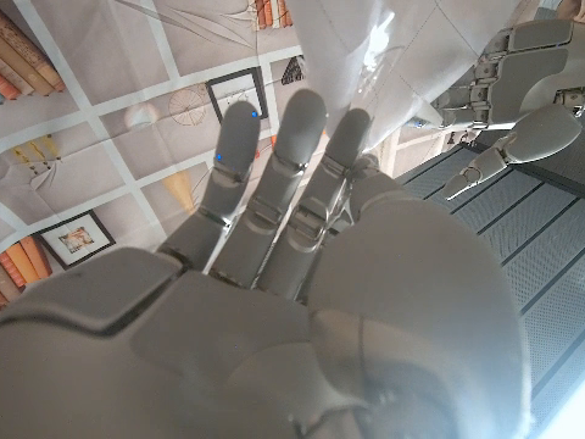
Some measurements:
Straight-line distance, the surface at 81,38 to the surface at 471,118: 0.547 m.
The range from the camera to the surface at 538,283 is 1.365 m.
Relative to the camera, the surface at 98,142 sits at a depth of 0.502 m.
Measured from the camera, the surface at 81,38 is 0.425 m away.
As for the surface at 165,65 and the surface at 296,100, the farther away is the surface at 165,65.
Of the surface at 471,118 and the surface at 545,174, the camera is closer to the surface at 471,118.
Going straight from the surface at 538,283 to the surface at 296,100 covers 1.838 m.
